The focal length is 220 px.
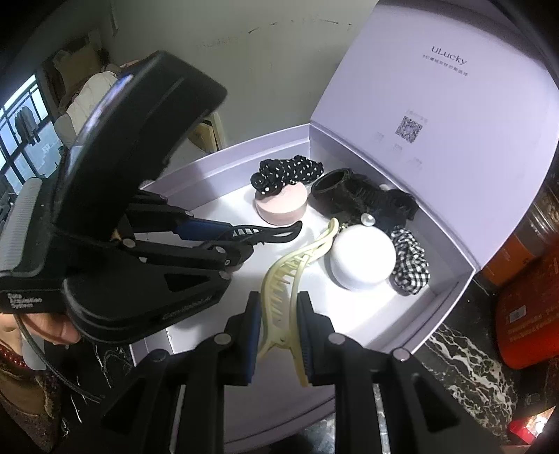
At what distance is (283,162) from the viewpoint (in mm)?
188

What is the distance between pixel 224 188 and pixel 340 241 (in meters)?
0.14

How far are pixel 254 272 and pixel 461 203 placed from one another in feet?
0.57

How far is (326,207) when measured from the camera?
0.20 m

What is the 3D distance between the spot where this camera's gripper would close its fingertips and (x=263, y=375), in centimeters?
6.2

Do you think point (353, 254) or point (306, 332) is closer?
point (306, 332)

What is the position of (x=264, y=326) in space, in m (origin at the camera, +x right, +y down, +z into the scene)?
(-0.007, 0.043, 0.104)

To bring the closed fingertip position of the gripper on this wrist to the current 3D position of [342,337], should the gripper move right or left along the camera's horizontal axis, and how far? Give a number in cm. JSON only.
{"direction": "right", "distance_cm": 2.5}

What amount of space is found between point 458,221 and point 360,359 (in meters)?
0.13

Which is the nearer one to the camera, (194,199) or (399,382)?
(399,382)

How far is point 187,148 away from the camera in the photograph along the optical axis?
72.9 centimetres

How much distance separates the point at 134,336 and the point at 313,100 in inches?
18.11

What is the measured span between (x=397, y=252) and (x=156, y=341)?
19.6cm

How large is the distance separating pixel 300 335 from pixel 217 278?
51 millimetres

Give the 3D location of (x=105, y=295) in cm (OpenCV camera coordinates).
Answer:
(-5.8, 1.8, 5.3)

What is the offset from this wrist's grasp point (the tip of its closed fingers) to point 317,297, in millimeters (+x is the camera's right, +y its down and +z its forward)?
(31, 7, 36)

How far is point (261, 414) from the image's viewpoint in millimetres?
117

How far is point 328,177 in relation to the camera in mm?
203

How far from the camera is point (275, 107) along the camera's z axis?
449mm

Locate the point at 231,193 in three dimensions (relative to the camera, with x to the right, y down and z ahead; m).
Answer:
(-0.053, -0.055, 0.238)

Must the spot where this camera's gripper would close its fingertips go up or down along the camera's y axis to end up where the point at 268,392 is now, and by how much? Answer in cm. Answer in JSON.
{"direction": "down", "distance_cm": 7.2}

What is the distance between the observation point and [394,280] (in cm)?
15.9

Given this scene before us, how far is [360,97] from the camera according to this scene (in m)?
0.16

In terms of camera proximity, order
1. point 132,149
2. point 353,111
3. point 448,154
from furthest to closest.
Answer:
point 353,111
point 448,154
point 132,149

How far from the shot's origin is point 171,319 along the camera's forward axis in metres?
0.08

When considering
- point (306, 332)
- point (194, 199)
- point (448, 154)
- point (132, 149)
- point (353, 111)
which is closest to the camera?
point (132, 149)
